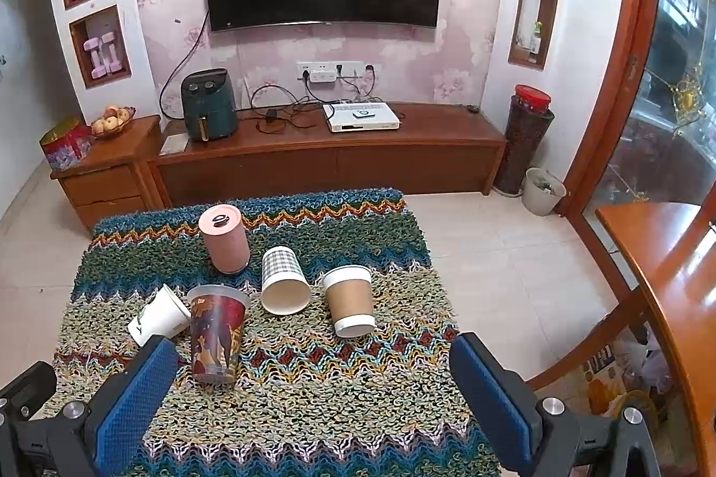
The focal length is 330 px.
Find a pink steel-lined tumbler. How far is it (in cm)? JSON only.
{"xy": [224, 234], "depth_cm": 45.8}
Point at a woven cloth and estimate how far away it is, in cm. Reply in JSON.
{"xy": [337, 447], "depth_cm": 34.6}
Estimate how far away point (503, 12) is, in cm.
119.1
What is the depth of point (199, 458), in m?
0.33
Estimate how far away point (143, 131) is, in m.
1.31
